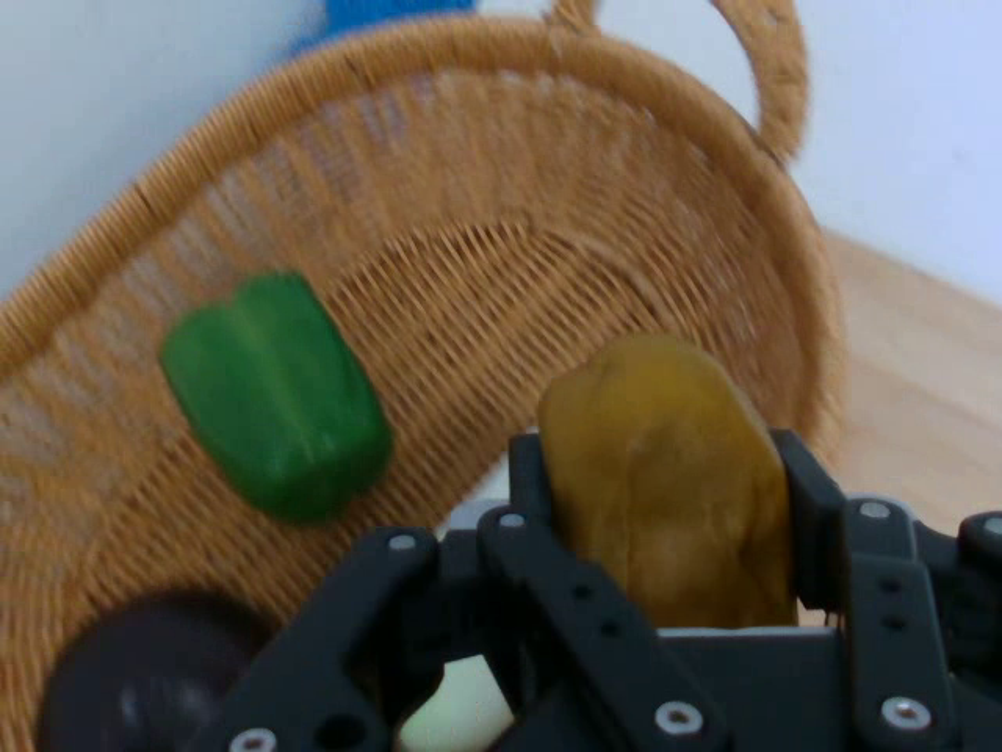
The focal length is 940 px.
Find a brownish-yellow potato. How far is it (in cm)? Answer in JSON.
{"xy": [667, 470], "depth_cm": 16.0}
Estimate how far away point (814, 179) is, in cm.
39.7
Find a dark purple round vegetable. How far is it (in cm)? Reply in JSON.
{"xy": [149, 680], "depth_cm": 28.6}
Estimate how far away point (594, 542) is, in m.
0.157
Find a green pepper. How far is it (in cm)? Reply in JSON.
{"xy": [277, 392], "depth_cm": 31.7}
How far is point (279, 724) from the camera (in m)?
0.101
